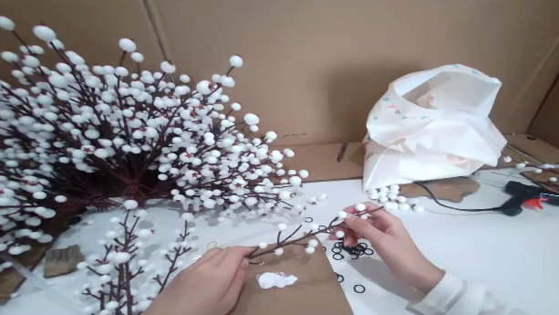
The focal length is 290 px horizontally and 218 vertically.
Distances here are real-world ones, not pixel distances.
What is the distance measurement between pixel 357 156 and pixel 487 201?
0.266 meters

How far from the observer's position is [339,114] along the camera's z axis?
2.107 ft

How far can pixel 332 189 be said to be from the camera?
1.655 ft

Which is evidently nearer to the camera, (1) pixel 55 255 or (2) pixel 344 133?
(1) pixel 55 255

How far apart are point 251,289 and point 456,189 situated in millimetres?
413

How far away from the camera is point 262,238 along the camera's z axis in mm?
398

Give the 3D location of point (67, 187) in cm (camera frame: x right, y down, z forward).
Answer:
(-33.2, 6.8, 50.0)

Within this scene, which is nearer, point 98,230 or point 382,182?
point 98,230

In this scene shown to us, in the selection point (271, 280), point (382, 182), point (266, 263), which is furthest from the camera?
point (382, 182)

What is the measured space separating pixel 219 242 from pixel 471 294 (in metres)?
0.307

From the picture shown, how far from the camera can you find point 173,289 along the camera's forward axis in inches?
10.26

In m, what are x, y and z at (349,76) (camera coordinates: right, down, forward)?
(0.141, -0.206, 0.609)

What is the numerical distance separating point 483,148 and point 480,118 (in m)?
0.065

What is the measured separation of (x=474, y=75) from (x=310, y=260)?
0.416m

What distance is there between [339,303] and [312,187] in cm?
26.4

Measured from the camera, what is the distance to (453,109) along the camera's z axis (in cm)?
47.8

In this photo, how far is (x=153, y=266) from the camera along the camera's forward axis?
0.355 meters

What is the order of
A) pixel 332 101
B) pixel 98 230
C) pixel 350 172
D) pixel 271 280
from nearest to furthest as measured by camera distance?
1. pixel 271 280
2. pixel 98 230
3. pixel 350 172
4. pixel 332 101

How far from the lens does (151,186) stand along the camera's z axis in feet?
1.554

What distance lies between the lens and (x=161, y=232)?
0.435 metres

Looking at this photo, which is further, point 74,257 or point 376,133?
point 376,133

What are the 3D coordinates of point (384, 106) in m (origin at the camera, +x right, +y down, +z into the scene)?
(0.162, -0.101, 0.456)

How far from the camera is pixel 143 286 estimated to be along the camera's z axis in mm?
335
